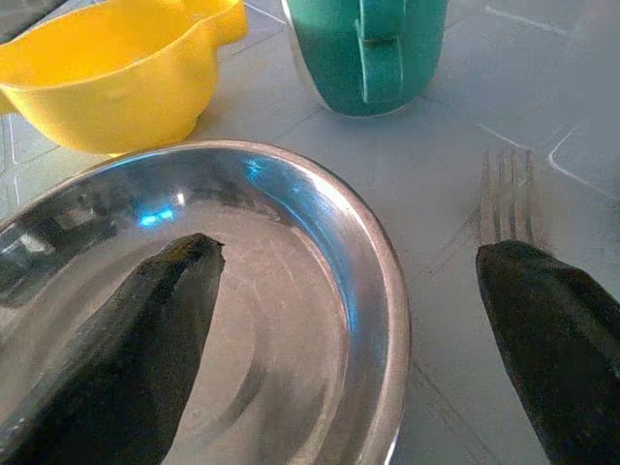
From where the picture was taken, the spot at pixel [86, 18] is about 222 millimeters away.
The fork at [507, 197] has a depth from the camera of 165 millimeters.
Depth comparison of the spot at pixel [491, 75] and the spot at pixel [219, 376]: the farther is the spot at pixel [491, 75].
